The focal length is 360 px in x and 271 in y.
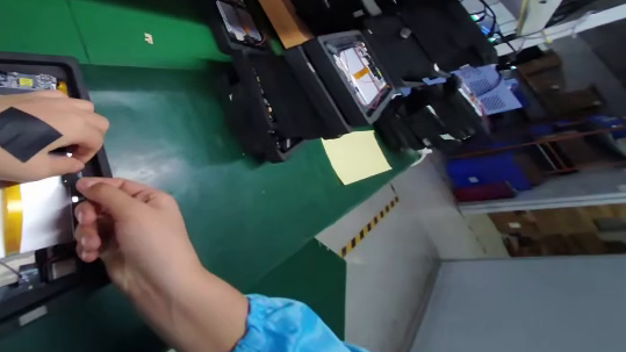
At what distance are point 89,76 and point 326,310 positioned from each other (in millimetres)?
1133

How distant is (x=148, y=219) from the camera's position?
0.818ft

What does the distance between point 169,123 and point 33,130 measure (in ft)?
0.728

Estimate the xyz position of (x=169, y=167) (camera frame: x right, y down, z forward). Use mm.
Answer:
(-154, -7, 387)

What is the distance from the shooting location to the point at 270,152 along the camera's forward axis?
518 millimetres

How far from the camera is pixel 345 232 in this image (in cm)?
267.7

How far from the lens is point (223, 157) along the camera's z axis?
0.469m

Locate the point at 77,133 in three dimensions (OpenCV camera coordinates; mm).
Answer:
(-153, -30, 212)

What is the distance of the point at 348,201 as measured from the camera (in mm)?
772

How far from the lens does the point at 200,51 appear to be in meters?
0.482

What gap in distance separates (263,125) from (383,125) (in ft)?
1.989

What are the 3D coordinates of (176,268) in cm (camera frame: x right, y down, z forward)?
(-8.7, 7.8, 25.0)

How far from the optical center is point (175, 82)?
42.2 centimetres

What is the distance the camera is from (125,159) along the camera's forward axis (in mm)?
340

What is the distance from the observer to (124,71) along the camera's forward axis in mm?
351
